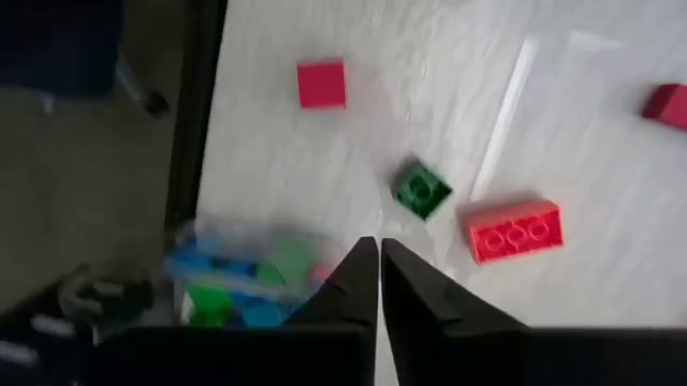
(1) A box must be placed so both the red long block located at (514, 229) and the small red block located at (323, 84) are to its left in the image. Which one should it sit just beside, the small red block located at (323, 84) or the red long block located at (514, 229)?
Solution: The red long block
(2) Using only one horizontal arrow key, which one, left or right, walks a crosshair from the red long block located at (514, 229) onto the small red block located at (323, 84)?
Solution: Left
